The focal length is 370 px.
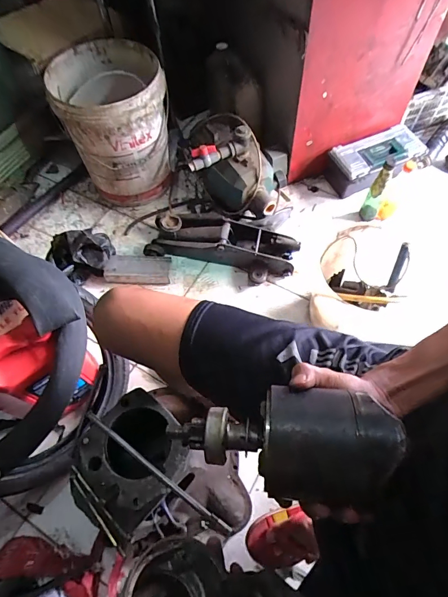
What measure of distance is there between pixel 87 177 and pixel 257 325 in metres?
1.040

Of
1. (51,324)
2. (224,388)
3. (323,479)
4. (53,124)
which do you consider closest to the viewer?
(323,479)

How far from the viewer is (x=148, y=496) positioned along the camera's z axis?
0.549 meters

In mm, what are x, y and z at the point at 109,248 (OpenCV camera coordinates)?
(-315, -138, 1013)

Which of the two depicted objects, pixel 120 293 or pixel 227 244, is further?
pixel 227 244

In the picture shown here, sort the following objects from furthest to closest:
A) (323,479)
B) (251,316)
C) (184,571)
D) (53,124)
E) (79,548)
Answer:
(53,124)
(79,548)
(251,316)
(184,571)
(323,479)

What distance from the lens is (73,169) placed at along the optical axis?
127.4 cm

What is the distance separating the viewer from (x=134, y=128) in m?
0.943

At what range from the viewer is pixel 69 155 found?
48.88 inches

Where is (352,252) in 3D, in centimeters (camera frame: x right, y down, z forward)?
(32.6, -11.7, 93.1)

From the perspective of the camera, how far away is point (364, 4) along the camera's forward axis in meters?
0.806

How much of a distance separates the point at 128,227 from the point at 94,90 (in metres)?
0.395

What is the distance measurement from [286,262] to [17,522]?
2.884 ft

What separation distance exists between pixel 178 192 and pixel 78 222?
0.331 meters

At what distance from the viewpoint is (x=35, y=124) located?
1.141m

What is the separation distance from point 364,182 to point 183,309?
36.18 inches

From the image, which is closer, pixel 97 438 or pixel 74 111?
pixel 97 438

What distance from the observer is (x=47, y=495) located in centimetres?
80.4

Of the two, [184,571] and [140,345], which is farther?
[140,345]

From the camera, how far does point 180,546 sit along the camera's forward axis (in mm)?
303

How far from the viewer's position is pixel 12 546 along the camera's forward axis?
27.91 inches

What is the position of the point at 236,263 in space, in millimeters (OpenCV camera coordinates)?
(37, -101, 1069)

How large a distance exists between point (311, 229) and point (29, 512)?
3.316ft
